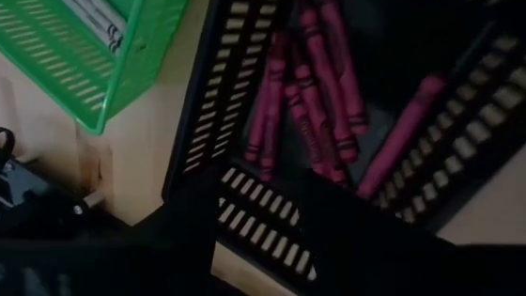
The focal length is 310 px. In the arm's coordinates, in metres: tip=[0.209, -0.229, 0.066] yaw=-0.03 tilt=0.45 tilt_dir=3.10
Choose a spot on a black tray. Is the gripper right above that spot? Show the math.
Black tray: pixel (211, 99)
Going straight down, the gripper lands at: (305, 125)
Error right in the image ≈ -0.036 m
Error up in the image ≈ 0.021 m
Image right, in the arm's axes = (cos(yaw), sin(yaw)) = (cos(-0.03), sin(-0.03)) = (1.000, -0.030)
Image up, in the arm's axes = (-sin(yaw), cos(yaw)) = (0.030, 1.000)
Move = error right × image right + error up × image up = -0.036 × (1.000, -0.030) + 0.021 × (0.030, 1.000) = (-0.035, 0.022) m
Goal = tip + move = (0.209, -0.229) + (-0.035, 0.022) = (0.174, -0.207) m
Length of the move = √((-0.035)² + 0.022²) = 0.041 m
Lined up (within 0.02 m)? 0.041 ≥ 0.02, so no
